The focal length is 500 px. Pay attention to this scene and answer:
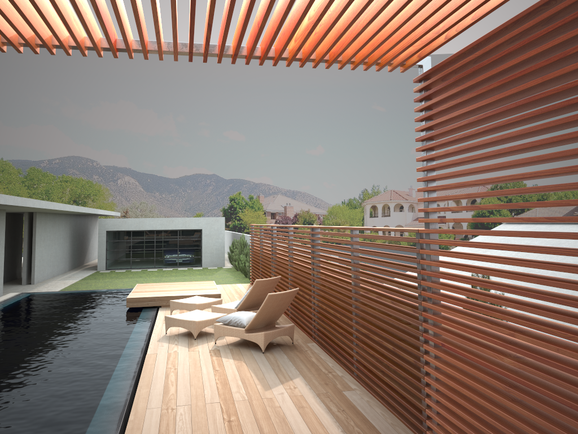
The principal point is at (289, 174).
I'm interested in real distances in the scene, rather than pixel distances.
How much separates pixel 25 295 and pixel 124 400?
9.35m

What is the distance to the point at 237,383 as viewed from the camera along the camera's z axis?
5.65 metres

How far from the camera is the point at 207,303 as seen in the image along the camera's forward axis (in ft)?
31.6

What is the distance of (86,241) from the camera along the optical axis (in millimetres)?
31646

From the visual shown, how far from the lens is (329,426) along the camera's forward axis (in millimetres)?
4434

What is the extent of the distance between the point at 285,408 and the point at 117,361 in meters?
2.88

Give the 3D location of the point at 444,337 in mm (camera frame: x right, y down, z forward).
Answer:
(1236, 1290, 3964)

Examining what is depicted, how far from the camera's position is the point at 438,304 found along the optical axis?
4007 millimetres

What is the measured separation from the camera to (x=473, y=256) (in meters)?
3.40

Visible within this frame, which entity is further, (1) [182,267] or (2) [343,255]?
(1) [182,267]

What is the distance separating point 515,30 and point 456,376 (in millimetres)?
2394

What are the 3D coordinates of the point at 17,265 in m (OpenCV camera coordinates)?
(-12.52, 4.16, 23.03)

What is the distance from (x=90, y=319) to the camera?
963cm

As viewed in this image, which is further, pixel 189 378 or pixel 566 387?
pixel 189 378

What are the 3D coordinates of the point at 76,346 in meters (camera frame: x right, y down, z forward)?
(-3.19, 2.57, 7.48)

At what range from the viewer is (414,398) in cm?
432

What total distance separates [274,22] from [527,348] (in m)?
2.57

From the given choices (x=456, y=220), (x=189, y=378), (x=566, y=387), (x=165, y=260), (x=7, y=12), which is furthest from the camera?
(x=165, y=260)

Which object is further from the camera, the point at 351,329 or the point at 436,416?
the point at 351,329

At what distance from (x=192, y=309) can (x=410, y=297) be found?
6036 millimetres

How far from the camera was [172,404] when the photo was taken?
197 inches

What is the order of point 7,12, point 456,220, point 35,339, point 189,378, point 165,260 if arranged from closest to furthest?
point 7,12
point 456,220
point 189,378
point 35,339
point 165,260

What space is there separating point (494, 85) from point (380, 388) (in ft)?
11.0
